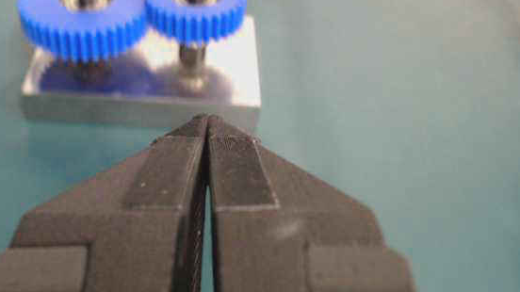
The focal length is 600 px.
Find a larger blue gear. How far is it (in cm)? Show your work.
Pixel: (86, 36)
Edge pixels: (19, 13), (144, 13)
Size in pixels = 144 - 19 = 125 px
Real size ≈ 7.6 cm
Depth = focal length * real size / size in pixels = 600 * 7.6 / 125 = 36.5 cm
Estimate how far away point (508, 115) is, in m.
0.433
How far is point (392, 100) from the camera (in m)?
0.436
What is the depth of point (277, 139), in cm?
39.7
